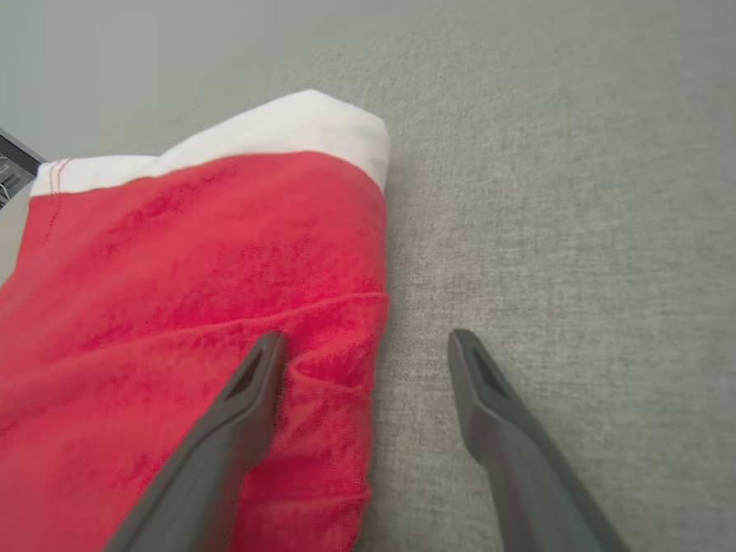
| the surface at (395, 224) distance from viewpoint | 6 inches |
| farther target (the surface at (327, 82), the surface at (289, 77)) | The surface at (289, 77) |
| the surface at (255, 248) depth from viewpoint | 4 inches |
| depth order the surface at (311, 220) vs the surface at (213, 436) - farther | The surface at (311, 220) |
